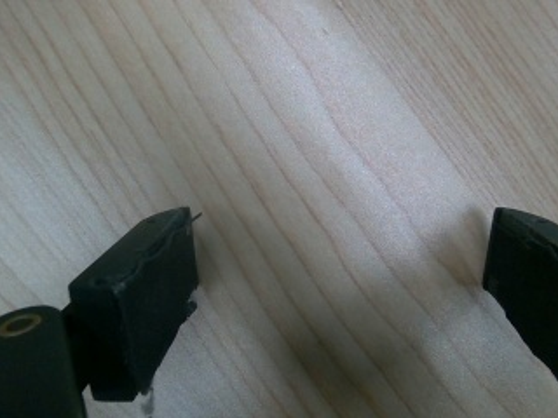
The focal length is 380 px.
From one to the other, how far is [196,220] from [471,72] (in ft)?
0.283

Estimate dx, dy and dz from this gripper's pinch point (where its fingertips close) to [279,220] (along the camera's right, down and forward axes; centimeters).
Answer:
(-1.8, -0.3, -0.8)

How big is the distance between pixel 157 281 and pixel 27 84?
7.4 centimetres

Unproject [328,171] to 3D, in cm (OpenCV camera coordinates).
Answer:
(1.4, -1.0, 10.3)

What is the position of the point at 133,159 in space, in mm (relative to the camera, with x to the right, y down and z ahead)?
(-39, -13, 106)

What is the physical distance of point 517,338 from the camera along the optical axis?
0.326 ft

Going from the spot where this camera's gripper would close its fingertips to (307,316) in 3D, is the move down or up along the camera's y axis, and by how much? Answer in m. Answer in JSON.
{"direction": "down", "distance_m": 0.023}

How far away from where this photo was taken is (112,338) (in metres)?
0.064

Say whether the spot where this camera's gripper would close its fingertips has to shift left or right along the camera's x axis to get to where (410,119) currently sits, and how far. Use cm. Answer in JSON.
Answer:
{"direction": "right", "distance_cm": 1.8}

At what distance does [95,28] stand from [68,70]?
0.044 feet

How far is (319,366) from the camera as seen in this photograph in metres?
0.103

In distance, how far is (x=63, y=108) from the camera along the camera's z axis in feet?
0.352

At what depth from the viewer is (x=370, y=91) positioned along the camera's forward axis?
102mm

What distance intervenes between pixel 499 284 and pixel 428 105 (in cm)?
5.1

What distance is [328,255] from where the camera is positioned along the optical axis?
0.103 metres

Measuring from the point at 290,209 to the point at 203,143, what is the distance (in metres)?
0.030

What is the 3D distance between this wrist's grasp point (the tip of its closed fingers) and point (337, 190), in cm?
1.4

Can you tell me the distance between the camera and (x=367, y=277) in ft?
0.335

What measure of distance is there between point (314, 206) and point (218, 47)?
5.1 centimetres

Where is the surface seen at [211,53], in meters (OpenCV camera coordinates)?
(-0.018, -0.043, 0.105)

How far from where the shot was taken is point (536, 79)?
0.327 ft

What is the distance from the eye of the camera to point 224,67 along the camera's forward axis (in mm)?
105
